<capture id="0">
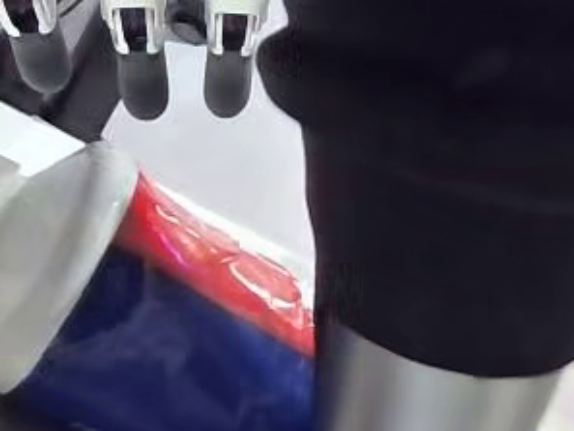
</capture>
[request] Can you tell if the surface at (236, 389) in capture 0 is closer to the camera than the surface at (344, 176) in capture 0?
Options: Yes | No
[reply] No
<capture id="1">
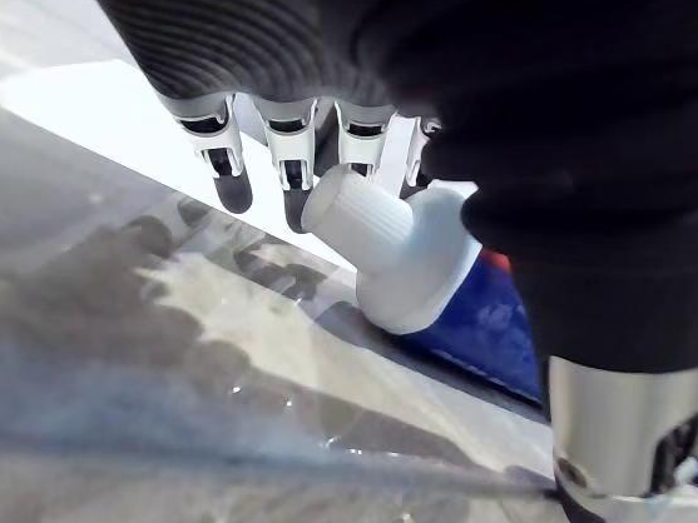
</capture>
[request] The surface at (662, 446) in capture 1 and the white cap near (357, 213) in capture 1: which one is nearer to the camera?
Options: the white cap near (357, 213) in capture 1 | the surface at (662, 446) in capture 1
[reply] the surface at (662, 446) in capture 1
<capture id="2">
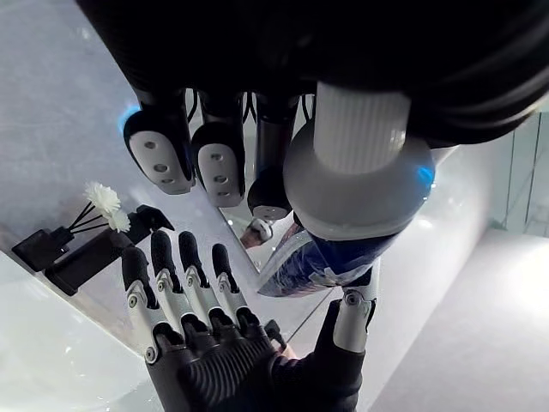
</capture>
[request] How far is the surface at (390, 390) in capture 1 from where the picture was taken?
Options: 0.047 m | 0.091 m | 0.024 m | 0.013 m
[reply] 0.091 m
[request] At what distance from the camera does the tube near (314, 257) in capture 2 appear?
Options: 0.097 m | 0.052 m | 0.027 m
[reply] 0.097 m
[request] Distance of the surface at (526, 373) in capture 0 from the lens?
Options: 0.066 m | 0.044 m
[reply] 0.066 m
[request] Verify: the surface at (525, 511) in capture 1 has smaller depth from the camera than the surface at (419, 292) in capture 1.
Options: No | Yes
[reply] Yes
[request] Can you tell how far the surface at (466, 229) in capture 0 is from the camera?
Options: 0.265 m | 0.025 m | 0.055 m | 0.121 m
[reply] 0.055 m
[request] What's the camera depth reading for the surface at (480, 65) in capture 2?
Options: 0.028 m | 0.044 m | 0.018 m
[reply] 0.044 m
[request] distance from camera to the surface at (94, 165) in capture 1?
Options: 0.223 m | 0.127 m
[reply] 0.127 m
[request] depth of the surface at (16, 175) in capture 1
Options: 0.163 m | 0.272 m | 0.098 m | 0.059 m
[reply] 0.098 m
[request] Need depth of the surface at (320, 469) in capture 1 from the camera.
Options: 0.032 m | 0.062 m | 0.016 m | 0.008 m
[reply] 0.062 m
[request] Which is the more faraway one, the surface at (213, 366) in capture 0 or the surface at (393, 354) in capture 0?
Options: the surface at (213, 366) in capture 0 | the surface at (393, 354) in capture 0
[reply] the surface at (213, 366) in capture 0
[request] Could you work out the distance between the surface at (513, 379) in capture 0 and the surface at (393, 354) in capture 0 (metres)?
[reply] 0.013 m.
